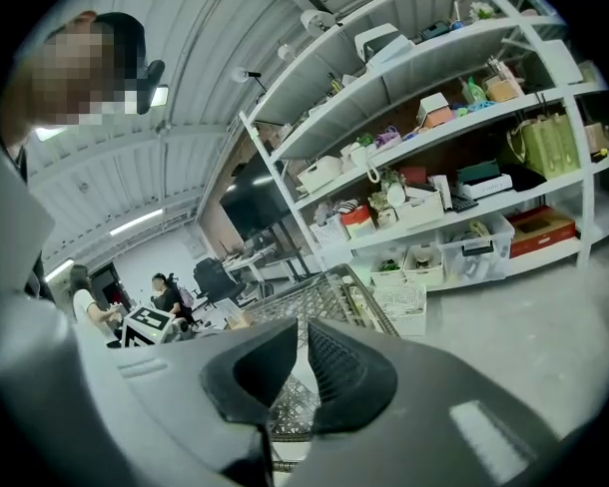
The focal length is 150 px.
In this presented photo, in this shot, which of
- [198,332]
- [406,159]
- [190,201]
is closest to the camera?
[198,332]

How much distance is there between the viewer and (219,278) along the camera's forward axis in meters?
2.250

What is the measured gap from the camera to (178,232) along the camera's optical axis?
3823 millimetres

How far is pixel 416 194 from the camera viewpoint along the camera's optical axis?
626 millimetres

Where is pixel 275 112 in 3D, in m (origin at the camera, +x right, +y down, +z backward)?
(-0.245, -1.102, -1.017)

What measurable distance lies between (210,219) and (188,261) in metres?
1.567

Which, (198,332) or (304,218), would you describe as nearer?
(198,332)

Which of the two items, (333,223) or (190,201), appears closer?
(333,223)

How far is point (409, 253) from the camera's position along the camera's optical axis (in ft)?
3.292

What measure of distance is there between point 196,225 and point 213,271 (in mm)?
3021

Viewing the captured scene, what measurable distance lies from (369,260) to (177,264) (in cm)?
494.1

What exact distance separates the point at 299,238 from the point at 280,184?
1095mm

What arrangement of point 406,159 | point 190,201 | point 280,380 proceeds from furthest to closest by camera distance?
point 190,201, point 406,159, point 280,380

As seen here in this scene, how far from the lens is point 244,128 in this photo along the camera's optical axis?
1.781 metres

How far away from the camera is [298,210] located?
1.135m

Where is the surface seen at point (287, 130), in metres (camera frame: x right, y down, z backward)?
(-0.134, -0.880, -1.006)

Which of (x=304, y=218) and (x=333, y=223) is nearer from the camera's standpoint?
(x=333, y=223)

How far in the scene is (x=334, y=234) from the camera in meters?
1.063

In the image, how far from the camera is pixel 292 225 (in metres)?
2.101

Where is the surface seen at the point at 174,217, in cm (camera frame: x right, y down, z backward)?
(-349.8, -71.9, -327.4)

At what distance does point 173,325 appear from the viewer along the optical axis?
16.9cm

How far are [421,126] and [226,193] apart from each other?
2.079m

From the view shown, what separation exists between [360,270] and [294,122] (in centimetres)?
157.8
